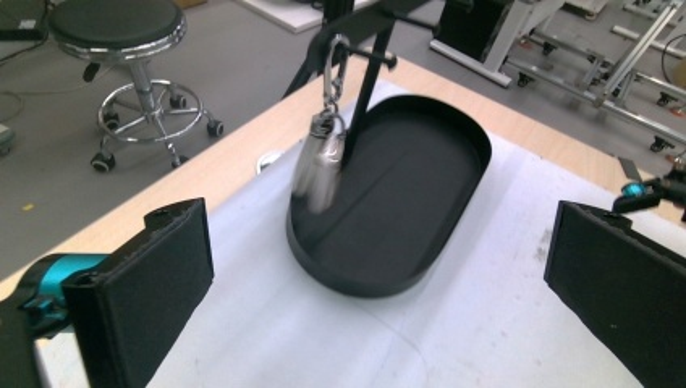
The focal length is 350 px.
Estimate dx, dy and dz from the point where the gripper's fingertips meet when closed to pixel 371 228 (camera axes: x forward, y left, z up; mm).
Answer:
(232, -18, -27)

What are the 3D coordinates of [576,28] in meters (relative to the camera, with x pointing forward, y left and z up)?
(2.726, -1.829, 1.300)

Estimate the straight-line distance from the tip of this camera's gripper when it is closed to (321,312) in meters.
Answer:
0.197

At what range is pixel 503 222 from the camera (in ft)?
1.254

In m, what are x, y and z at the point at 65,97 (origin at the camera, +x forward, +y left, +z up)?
(1.312, 1.046, 0.363)

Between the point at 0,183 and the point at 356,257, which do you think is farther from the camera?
the point at 0,183

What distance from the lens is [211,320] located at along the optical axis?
0.269m

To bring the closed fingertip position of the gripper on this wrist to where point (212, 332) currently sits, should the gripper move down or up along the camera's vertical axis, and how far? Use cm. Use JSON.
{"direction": "down", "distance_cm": 9.7}

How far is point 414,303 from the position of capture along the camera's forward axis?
1.001 ft

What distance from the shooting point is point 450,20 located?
1977 millimetres

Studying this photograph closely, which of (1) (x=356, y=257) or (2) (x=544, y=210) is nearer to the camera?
(1) (x=356, y=257)

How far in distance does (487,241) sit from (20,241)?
3.839ft

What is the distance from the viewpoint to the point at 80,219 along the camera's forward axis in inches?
39.60

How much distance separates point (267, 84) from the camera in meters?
1.587

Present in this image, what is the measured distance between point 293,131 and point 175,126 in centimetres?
99.9

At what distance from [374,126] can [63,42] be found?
2.752ft

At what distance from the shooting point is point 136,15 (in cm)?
91.3

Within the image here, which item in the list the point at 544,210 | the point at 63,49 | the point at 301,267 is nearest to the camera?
the point at 301,267

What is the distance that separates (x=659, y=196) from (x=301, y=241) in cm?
32.8

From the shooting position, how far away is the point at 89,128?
4.028ft

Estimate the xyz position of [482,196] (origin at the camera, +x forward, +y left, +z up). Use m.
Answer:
(0.403, -0.160, -0.003)

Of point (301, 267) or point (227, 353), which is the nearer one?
point (227, 353)

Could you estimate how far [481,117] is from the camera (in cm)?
54.0

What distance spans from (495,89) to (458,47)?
359 mm

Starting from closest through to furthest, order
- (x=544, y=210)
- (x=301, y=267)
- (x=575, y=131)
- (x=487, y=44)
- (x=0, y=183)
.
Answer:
(x=301, y=267) < (x=544, y=210) < (x=0, y=183) < (x=575, y=131) < (x=487, y=44)

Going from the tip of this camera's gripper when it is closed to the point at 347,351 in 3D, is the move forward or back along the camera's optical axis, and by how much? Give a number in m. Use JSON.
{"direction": "forward", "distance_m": 0.157}

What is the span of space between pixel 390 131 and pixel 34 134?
4.341 feet
